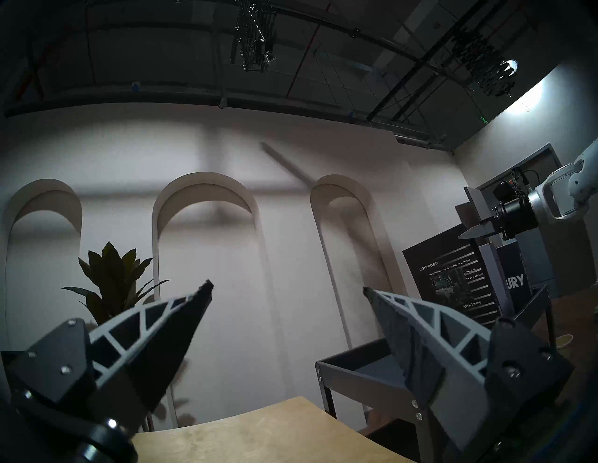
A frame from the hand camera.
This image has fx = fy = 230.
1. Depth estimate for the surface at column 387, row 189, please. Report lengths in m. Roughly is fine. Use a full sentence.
The camera sees the surface at column 387, row 189 at a depth of 2.5 metres.
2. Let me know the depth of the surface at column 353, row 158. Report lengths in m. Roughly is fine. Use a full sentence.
The estimated depth of the surface at column 353, row 158 from the camera is 2.5 metres.
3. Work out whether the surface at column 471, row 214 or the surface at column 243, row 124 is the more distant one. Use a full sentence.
Between the surface at column 471, row 214 and the surface at column 243, row 124, the more distant from the lens is the surface at column 471, row 214.
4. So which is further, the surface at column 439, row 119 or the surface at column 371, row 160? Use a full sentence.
Comparing how far the surface at column 439, row 119 and the surface at column 371, row 160 are from the camera, the farther is the surface at column 439, row 119.
